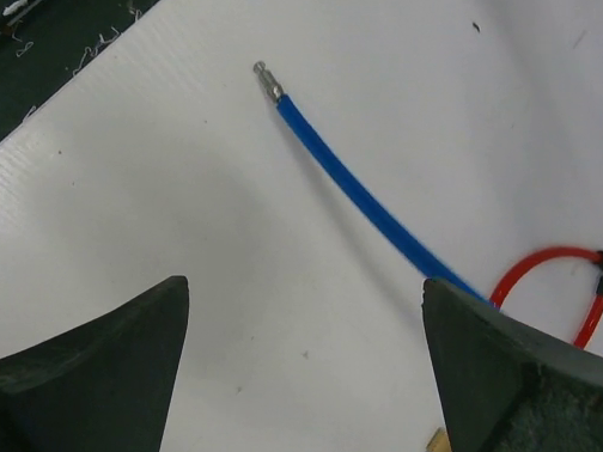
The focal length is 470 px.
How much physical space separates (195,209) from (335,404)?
21.6 cm

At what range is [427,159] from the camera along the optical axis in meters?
0.423

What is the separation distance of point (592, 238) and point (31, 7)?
601 mm

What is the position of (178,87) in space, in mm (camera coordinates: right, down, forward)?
(-83, -93, 317)

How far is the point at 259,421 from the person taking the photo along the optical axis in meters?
0.381

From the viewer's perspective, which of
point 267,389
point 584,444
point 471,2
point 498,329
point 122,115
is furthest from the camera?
point 471,2

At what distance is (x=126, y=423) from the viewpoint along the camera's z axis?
0.099 meters

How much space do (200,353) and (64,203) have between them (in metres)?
0.143

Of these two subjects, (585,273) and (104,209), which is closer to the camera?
(104,209)

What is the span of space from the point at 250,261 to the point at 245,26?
0.170 metres

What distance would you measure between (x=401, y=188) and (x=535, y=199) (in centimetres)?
18.4

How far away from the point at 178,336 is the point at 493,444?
0.293 ft

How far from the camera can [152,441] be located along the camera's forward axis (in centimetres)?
11.5

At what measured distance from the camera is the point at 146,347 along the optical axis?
110 millimetres

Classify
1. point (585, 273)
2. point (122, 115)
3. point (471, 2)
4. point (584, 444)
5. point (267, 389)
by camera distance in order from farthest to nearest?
point (585, 273) > point (471, 2) > point (267, 389) > point (122, 115) > point (584, 444)

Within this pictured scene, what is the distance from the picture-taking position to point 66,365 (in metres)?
0.079

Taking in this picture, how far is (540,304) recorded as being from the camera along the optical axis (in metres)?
0.527

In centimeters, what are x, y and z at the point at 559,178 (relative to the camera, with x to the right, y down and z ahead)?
(28.5, -5.2, 51.2)

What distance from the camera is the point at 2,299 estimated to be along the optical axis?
0.942 feet

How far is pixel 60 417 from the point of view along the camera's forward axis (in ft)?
0.240

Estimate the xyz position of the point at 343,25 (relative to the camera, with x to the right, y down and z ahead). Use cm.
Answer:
(3.3, -15.7, 36.6)

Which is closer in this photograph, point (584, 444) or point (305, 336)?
point (584, 444)

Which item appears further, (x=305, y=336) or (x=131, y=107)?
(x=305, y=336)
